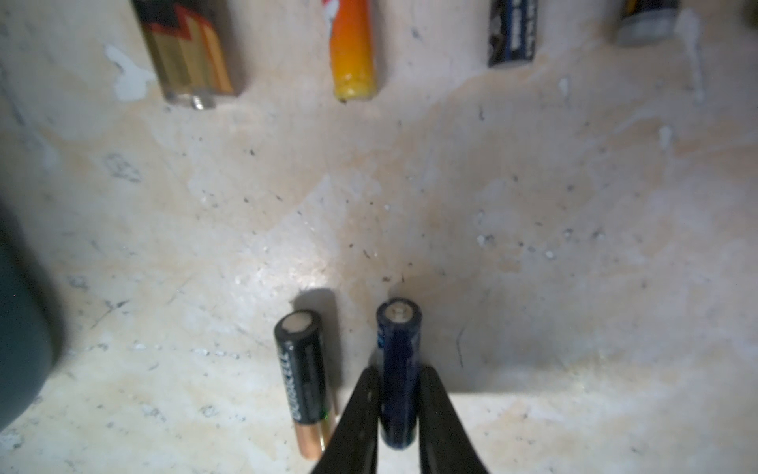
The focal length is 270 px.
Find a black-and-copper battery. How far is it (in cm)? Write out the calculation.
Pixel: (298, 338)
Opposite edges: (284, 387), (327, 382)
Size in pixels = √((327 − 284)² + (387 − 382)²) = 43 px
Actual size ≈ 1.3 cm
Distance from the camera = focal length × actual size ÷ size in pixels = 270 × 1.3 ÷ 43 = 8.2 cm
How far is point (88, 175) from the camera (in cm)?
7.5
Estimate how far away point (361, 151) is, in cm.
7.1
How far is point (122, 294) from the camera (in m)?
0.088
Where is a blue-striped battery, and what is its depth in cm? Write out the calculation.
Pixel: (398, 315)
Opposite edges: (399, 298), (399, 449)
Size in pixels = 449 − 298 = 151 px
Actual size ≈ 4.7 cm
Distance from the camera = focal length × actual size ÷ size in pixels = 270 × 4.7 ÷ 151 = 8.4 cm
